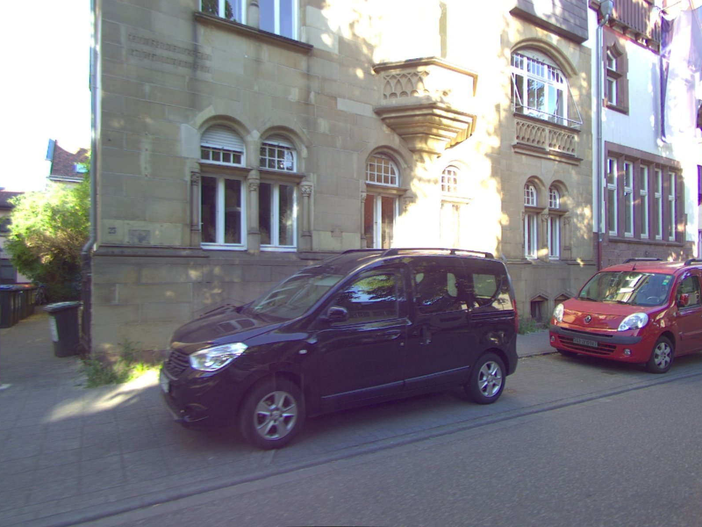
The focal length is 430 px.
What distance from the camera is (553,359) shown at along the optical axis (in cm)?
802

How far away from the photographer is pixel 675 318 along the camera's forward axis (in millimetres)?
7530

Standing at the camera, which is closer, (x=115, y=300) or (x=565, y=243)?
(x=115, y=300)

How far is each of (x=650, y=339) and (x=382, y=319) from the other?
5234mm

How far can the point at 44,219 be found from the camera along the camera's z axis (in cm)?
1405

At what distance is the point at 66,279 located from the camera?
85.0ft

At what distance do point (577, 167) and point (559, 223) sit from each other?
1710mm

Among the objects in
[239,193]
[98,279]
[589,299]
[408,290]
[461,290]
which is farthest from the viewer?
[589,299]

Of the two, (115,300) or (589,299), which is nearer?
(115,300)

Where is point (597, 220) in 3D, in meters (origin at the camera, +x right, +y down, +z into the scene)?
(7.35, -1.23, 13.14)

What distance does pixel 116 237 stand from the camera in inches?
242

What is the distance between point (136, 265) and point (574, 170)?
1185cm

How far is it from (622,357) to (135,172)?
8.10 meters

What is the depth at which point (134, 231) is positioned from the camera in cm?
623

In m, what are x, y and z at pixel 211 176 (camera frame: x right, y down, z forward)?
(-2.35, -1.40, 7.21)

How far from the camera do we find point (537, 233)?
12.0 m

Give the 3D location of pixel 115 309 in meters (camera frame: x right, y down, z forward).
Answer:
(-3.33, 0.63, 5.99)

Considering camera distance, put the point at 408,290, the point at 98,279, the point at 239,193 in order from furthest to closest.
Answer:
the point at 239,193
the point at 98,279
the point at 408,290

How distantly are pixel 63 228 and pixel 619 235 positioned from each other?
1911cm

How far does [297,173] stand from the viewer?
25.1 feet

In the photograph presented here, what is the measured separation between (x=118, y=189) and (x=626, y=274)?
899cm

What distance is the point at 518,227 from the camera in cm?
1133

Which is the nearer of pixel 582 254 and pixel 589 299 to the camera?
pixel 589 299
